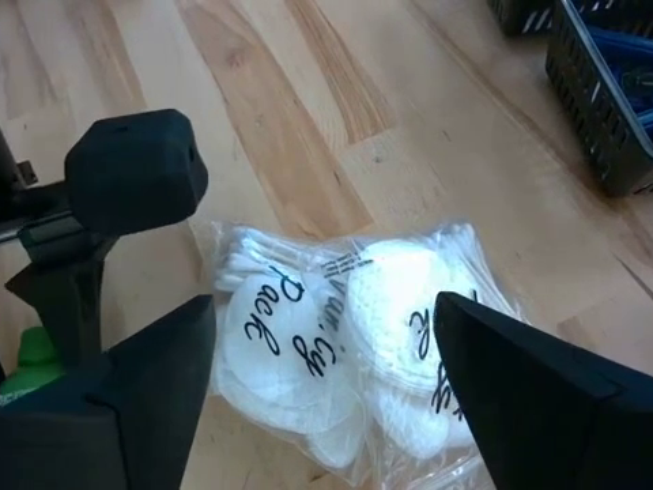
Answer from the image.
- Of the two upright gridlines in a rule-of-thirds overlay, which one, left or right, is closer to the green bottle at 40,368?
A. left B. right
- A.
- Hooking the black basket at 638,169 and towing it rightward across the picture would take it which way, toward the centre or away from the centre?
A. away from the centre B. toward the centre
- A.
